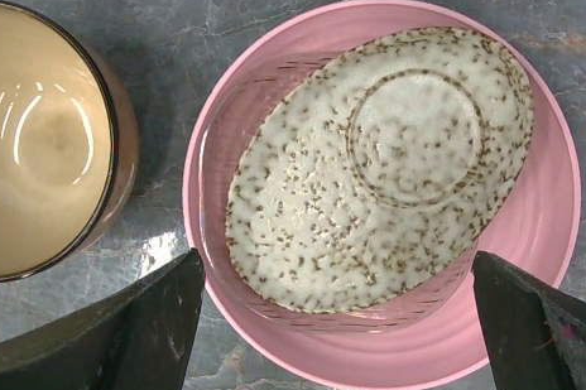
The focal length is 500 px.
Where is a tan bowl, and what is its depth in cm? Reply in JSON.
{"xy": [41, 130], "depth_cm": 27.7}
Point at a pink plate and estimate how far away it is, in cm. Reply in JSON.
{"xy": [532, 231], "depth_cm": 26.1}
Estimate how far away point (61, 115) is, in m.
0.276
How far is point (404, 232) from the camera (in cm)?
24.8
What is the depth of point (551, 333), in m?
0.094
